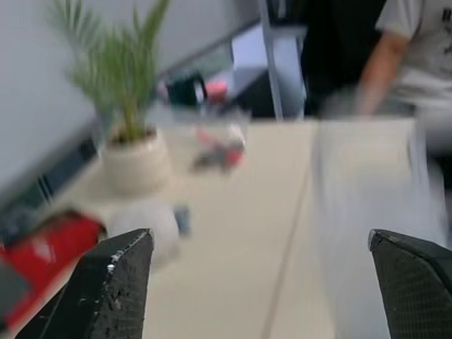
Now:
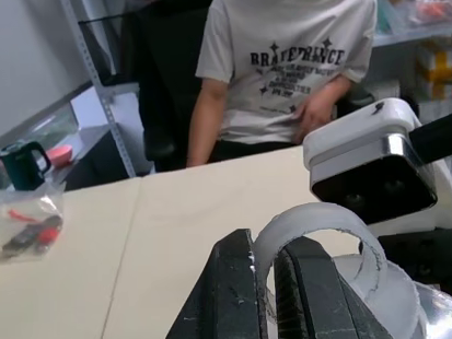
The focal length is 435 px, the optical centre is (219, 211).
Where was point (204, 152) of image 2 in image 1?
[371, 107]
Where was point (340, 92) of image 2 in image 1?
out of view
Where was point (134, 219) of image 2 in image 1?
[312, 158]
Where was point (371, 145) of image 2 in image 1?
moved
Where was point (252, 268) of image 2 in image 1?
on the gripper
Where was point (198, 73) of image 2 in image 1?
[379, 24]
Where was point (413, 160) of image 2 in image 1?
moved
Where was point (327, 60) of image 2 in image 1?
out of view
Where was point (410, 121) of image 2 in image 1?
out of view
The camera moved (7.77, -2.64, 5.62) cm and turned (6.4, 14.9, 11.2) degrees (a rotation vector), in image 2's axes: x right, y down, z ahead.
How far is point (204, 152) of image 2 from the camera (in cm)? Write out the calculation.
In image 1: (371, 107)
Lens distortion: small
Corrected for the turn = (371, 107) rotated by (-6.4, -14.9, -11.2) degrees = (234, 146)
Parallax in x = 234 - 204 = 30 px
Pixels from centre = 234 - 219 = 15 px
Depth = (focal length * move right - pixels from centre * move ahead) / parallax = (435 * 7.77 - 15 * 5.62) / 30 = (3379.95 - 84.3) / 30 = 3295.65 / 30 = 109.9 cm
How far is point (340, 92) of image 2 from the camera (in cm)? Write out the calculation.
In image 1: out of view, so can't triangulate
Estimated depth ~ 113.5 cm
